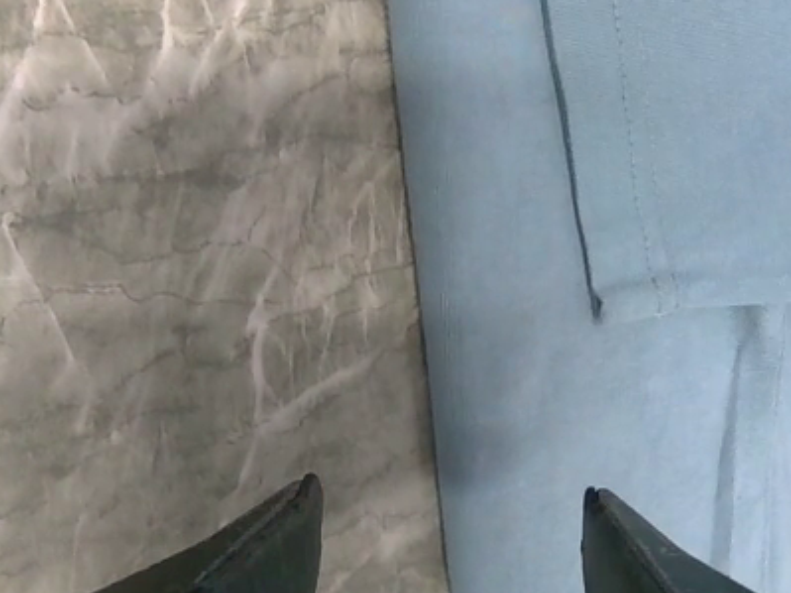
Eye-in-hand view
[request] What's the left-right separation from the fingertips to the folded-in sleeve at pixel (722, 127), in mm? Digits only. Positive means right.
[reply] 71
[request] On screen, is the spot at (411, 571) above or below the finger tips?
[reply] below
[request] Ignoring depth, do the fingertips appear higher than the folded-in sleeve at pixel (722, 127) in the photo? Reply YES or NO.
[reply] NO
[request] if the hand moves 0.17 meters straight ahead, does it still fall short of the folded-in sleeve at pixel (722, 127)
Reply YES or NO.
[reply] NO
